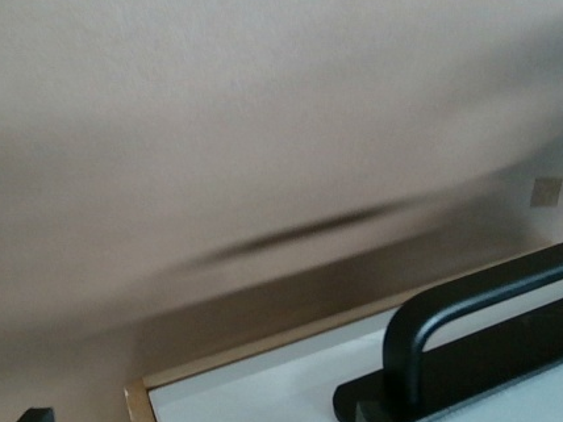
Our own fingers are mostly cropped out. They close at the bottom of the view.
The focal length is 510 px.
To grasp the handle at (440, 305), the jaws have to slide right.
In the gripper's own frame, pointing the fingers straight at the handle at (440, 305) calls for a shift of 3.7 inches right and 0.9 inches up.
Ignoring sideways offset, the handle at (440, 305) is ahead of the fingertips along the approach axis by 2.0 inches.
